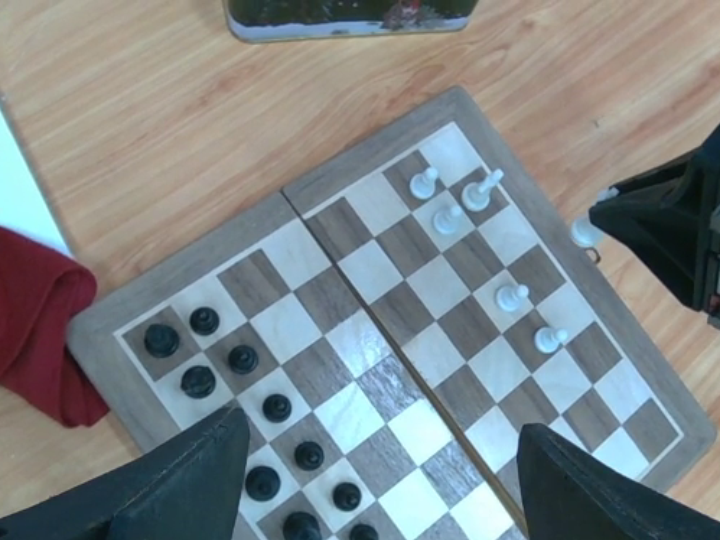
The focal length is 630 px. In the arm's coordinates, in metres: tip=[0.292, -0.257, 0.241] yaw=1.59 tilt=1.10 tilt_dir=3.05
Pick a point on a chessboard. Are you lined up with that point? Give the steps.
Chessboard: at (319, 321)
Spot straight below the gripper: (305, 463)
Gap right in the image ≈ 0.005 m
Gap up in the image ≈ 0.080 m
Image right, in the arm's axes = (cos(yaw), sin(yaw)) = (cos(1.59), sin(1.59)) = (-0.019, 1.000)
Image up, in the arm's axes = (-sin(yaw), cos(yaw)) = (-1.000, -0.019)
Move = gap right × image right + gap up × image up = 0.005 × (-0.019, 1.000) + 0.080 × (-1.000, -0.019) = (-0.080, 0.003) m
Goal = tip + move = (0.292, -0.257) + (-0.080, 0.003) = (0.212, -0.254) m
Distance to move = √((-0.080)² + 0.003²) = 0.080 m
Lined up (within 0.02 m)? 0.080 ≥ 0.02, so no
